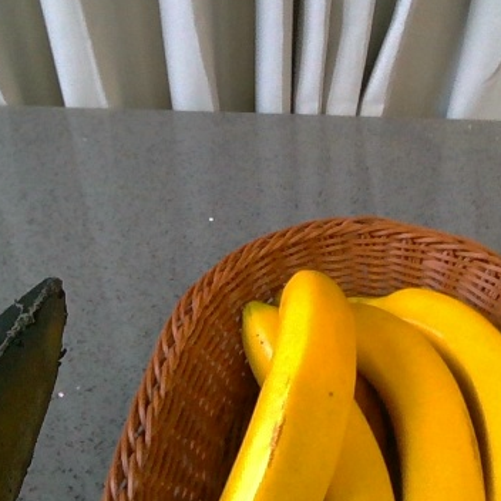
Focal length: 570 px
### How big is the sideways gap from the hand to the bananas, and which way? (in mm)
From here, 55 mm right.

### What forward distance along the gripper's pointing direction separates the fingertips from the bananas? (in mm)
Something like 131 mm.

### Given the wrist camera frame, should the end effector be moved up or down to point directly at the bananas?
Head down to aim at the bananas.

